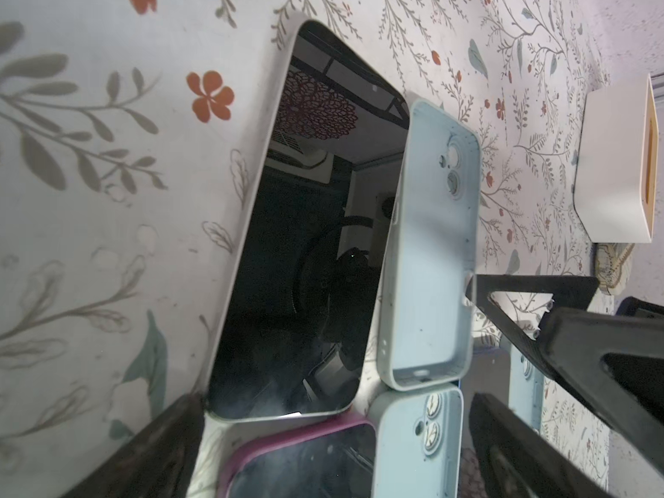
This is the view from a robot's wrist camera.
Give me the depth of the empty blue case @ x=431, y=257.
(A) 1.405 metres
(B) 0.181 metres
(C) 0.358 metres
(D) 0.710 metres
B
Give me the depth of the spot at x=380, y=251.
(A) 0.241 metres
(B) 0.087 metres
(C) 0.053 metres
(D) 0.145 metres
D
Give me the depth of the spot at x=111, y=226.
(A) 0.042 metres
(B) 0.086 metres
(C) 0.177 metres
B
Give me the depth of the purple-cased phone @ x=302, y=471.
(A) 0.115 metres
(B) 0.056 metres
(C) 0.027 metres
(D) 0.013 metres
A
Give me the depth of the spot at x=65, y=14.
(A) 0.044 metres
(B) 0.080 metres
B
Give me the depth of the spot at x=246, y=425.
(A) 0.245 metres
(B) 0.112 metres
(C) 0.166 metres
B
